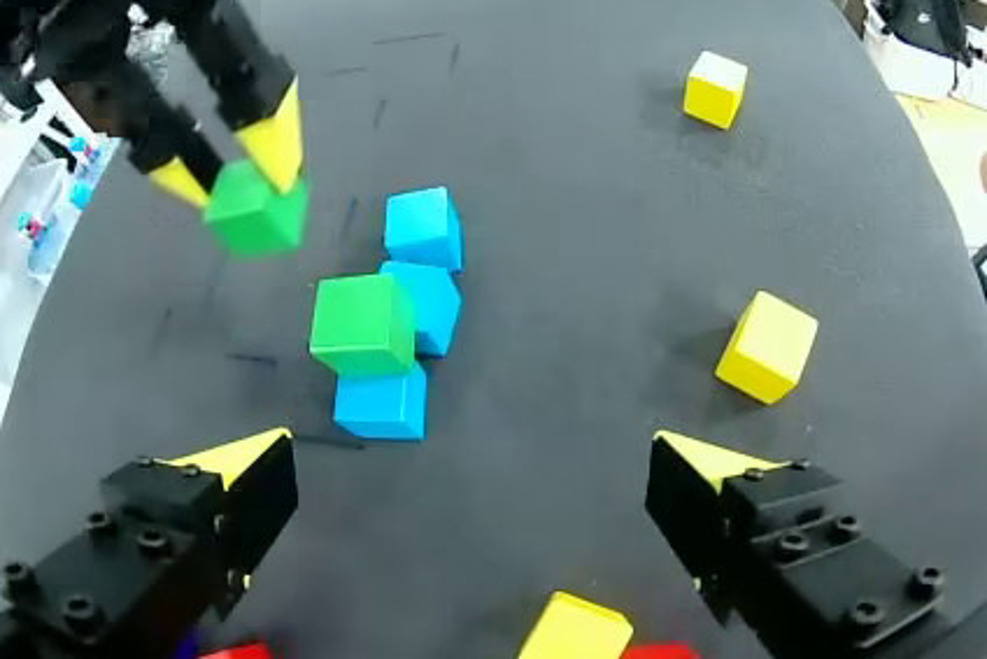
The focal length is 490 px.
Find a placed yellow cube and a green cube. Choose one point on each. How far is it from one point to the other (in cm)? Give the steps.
Placed yellow cube: at (718, 80), depth ≈ 23.7 cm
Green cube: at (361, 313), depth ≈ 17.0 cm
Gap across the image ≈ 21.4 cm
Depth gap = 23.7 − 17.0 = 6.7 cm
Total distance = √(gap across the image² + depth gap²) = √(21.4² + 6.7²) = 22.4 cm
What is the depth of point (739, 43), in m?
0.298
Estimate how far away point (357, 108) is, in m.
0.328
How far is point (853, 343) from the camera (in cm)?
17.8
